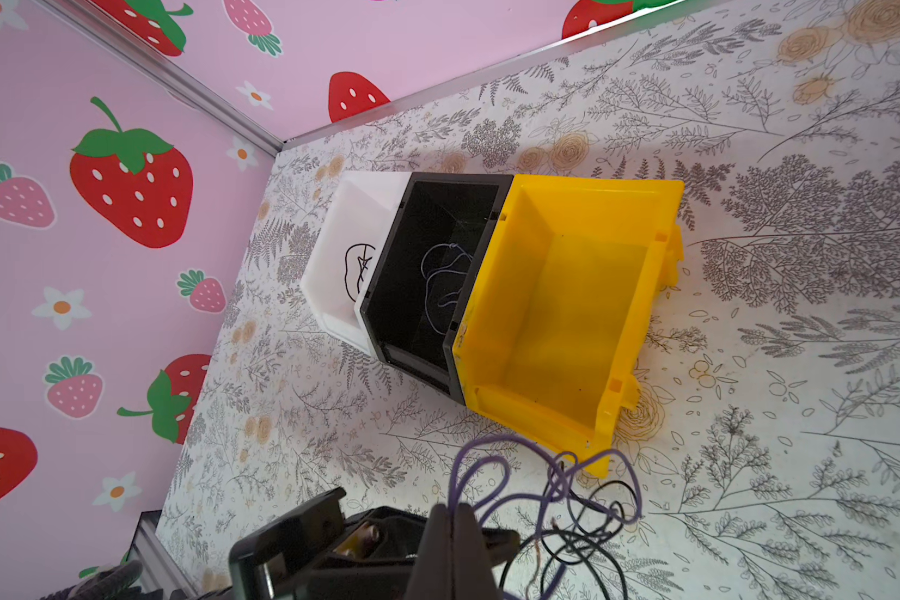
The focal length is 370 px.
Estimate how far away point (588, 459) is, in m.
0.244
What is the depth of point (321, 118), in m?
0.690
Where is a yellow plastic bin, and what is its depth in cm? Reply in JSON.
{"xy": [585, 252], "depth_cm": 32.3}
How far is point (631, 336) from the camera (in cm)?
21.5
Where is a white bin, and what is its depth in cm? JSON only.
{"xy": [359, 219], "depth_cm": 45.8}
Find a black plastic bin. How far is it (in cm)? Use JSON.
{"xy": [414, 302], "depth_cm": 39.7}
